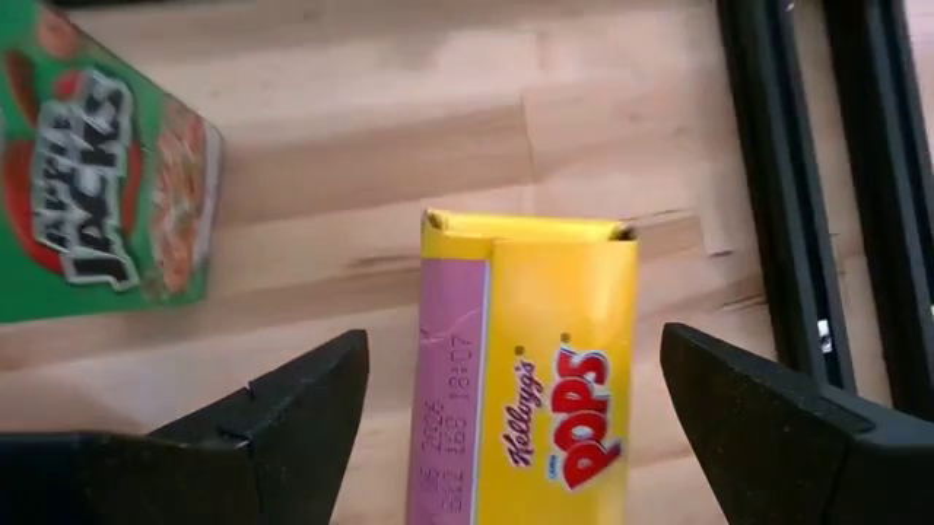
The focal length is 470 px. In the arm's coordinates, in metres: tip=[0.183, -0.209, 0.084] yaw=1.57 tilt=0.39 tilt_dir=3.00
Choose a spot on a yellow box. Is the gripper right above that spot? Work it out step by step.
Yellow box: at (529, 363)
Spot straight below the gripper: (522, 343)
Error right in the picture ~ -0.003 m
Error up in the picture ~ 0.001 m
Picture right, in the arm's axes = (cos(yaw), sin(yaw)) = (cos(1.57), sin(1.57)) = (0.001, 1.000)
Picture up, in the arm's axes = (-sin(yaw), cos(yaw)) = (-1.000, 0.001)
Move = error right * picture right + error up * picture up = -0.003 * (0.001, 1.000) + 0.001 * (-1.000, 0.001) = (-0.001, -0.003) m
New position = tip + move = (0.183, -0.209) + (-0.001, -0.003) = (0.182, -0.212) m
Length of the move = sqrt((-0.001)**2 + (-0.003)**2) = 0.003 m
Lined up (within 0.02 m)? 0.003 < 0.02, so yes
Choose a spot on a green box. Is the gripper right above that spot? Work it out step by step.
Green box: at (95, 184)
Spot straight below the gripper: (522, 343)
Error right in the picture ~ -0.113 m
Error up in the picture ~ 0.041 m
Picture right, in the arm's axes = (cos(yaw), sin(yaw)) = (cos(1.57), sin(1.57)) = (0.001, 1.000)
Picture up, in the arm's axes = (-sin(yaw), cos(yaw)) = (-1.000, 0.001)
Move = error right * picture right + error up * picture up = -0.113 * (0.001, 1.000) + 0.041 * (-1.000, 0.001) = (-0.041, -0.113) m
New position = tip + move = (0.183, -0.209) + (-0.041, -0.113) = (0.142, -0.322) m
Length of the move = sqrt((-0.041)**2 + (-0.113)**2) = 0.120 m
Lined up (within 0.02 m)? 0.120 >= 0.02, so no
